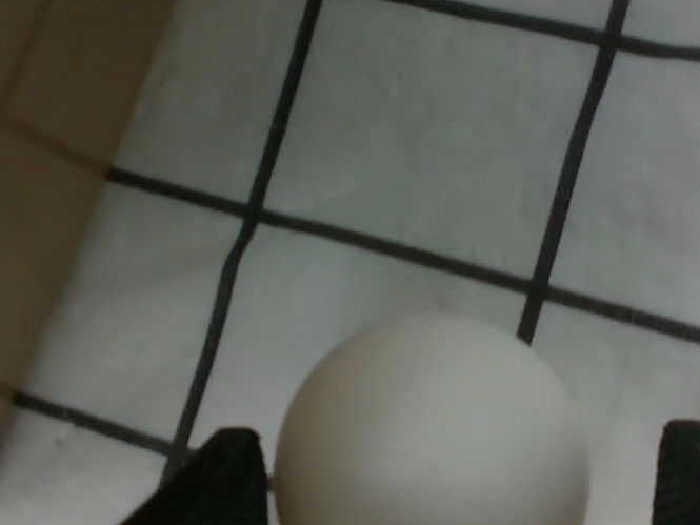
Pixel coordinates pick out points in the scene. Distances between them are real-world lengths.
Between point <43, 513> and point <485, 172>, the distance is 88 millimeters.
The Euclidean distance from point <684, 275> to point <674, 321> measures 7 millimeters.
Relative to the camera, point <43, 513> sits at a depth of 156 millimeters.
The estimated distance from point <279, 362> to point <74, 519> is 41 millimeters.
